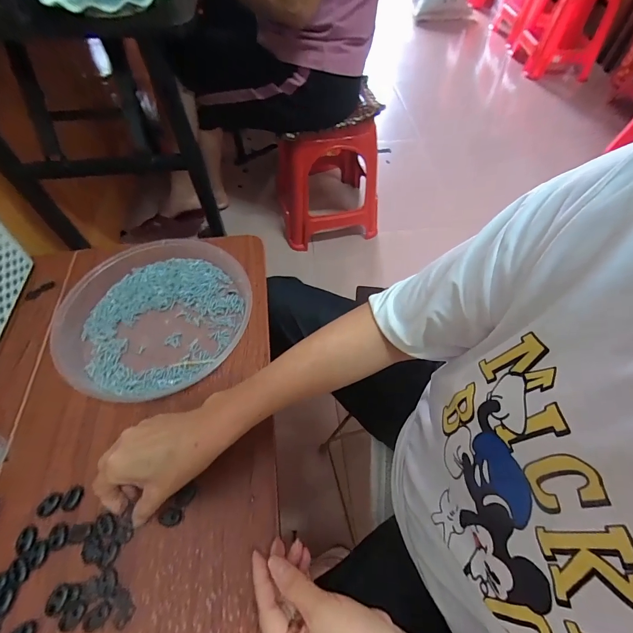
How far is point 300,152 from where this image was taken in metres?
0.961

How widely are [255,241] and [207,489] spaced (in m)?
0.356

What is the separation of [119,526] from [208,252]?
0.335m

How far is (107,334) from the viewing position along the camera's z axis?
476mm

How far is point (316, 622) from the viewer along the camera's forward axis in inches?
11.06

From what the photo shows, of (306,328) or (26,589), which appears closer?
(26,589)

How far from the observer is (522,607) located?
0.226 metres

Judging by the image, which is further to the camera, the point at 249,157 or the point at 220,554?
the point at 249,157

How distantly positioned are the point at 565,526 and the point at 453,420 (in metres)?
0.116

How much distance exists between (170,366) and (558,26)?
2.848 m

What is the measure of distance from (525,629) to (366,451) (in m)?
0.622

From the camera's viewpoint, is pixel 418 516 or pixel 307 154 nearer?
pixel 418 516

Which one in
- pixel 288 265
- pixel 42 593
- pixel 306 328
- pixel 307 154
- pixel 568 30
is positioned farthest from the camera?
pixel 568 30

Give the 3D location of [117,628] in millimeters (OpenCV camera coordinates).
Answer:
(-169, 266, 329)

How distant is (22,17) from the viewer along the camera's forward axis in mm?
524

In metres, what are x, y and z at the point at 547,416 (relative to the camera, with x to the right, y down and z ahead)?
(0.139, 0.059, 0.202)

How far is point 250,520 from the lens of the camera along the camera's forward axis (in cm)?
36.8

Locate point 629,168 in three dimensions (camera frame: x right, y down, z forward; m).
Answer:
(0.175, -0.083, 0.176)

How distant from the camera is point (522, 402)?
22.2 cm

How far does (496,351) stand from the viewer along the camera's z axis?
255 mm

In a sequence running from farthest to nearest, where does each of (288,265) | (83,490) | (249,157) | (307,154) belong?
(249,157), (288,265), (307,154), (83,490)

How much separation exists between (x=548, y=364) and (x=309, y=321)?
359 mm

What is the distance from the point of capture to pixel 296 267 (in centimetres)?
128.2
